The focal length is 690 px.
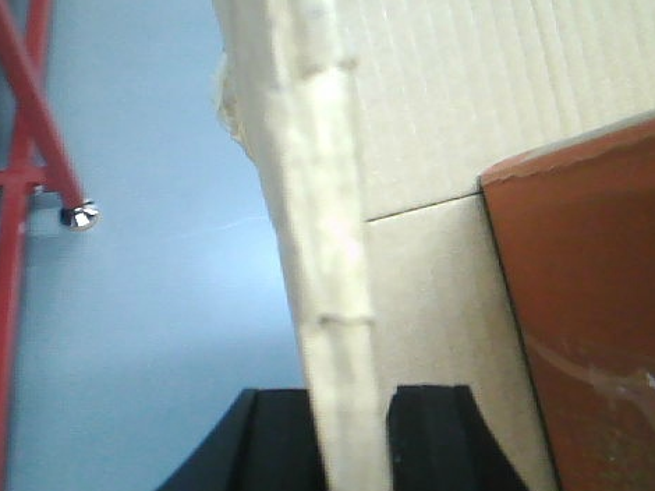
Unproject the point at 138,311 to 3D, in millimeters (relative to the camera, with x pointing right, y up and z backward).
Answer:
(-309, -108, -1138)

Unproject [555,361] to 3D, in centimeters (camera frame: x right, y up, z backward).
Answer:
(8.2, -4.2, -24.7)

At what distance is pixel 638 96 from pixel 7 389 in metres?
1.023

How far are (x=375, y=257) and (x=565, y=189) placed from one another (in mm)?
76

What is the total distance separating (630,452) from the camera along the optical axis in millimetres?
224

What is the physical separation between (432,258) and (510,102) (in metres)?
0.068

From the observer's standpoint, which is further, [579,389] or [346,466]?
[579,389]

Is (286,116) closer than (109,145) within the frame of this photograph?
Yes

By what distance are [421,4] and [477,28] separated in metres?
0.024

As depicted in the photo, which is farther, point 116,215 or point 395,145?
point 116,215

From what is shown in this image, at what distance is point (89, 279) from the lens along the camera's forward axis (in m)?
1.116

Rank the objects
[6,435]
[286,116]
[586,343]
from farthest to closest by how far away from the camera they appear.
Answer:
[6,435], [586,343], [286,116]

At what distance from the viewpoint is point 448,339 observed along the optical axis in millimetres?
263

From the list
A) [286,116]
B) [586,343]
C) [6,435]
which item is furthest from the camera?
[6,435]

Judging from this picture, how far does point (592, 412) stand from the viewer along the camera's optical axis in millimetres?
236

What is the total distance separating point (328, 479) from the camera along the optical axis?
0.294 ft

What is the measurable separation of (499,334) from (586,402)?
41 millimetres

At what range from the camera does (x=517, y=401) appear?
26.6cm

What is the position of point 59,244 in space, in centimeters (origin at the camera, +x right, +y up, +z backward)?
(-41.3, 0.1, -107.6)

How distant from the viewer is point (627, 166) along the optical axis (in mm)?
185

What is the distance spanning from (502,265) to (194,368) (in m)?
0.940

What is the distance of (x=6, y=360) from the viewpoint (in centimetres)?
105.4

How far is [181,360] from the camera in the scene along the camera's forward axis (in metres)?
1.140
